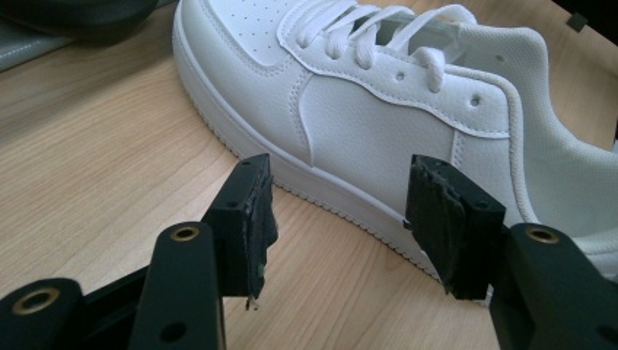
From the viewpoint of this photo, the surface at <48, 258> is 13.9 centimeters away.
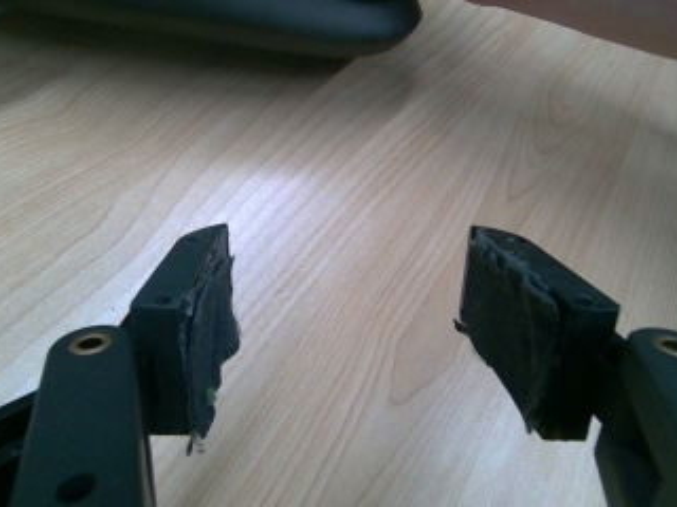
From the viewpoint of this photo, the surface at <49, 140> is 17.2 centimeters away.
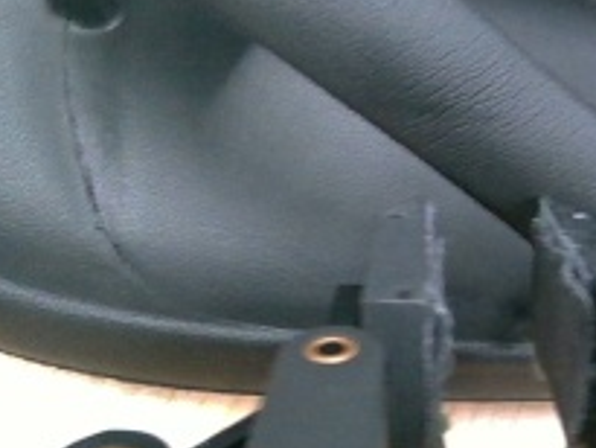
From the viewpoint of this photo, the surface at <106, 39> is 14.1 centimeters away.
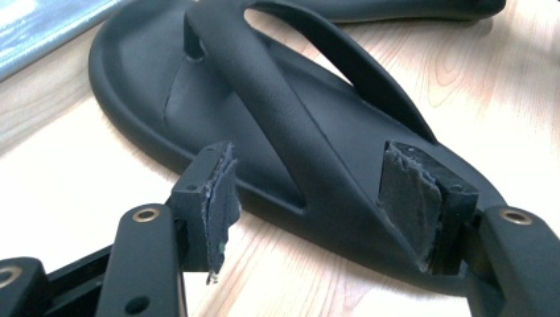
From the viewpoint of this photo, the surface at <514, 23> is 32.4 centimeters away.
